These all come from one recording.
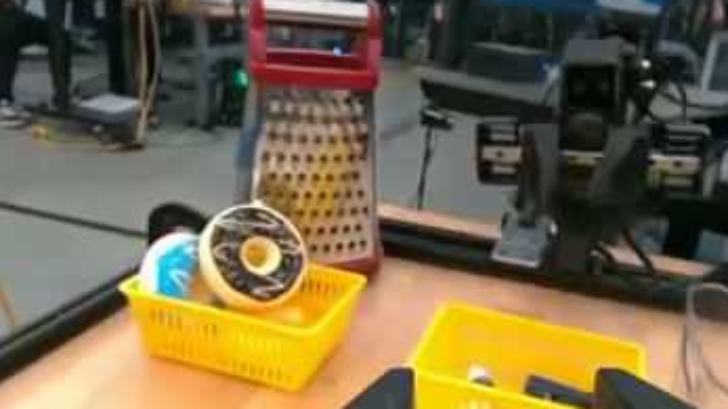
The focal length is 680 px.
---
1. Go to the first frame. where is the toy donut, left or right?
left
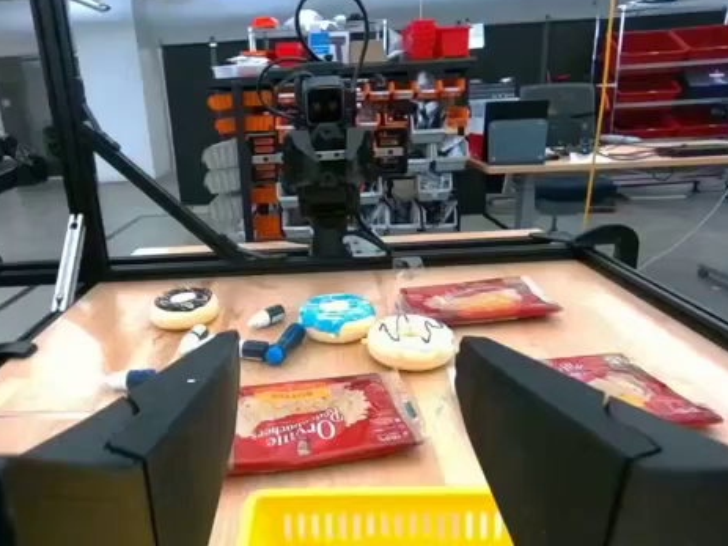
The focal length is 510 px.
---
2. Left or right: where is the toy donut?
left
